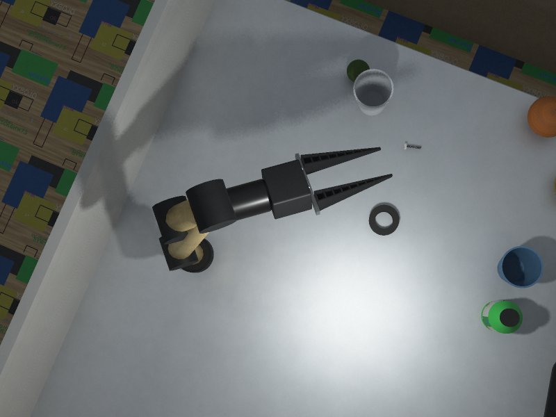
The distance of the cup near x=372, y=91 from the bottle near x=502, y=316 is about 1.6 ft.
Along the camera's viewing axis, the bottle near x=502, y=316 is 4.4 ft out.
The estimated depth of the cup near x=372, y=91 from the camera is 5.0 ft.
A straight line from the ball near x=356, y=69 to the point at x=194, y=241 would be 1.6 ft long.
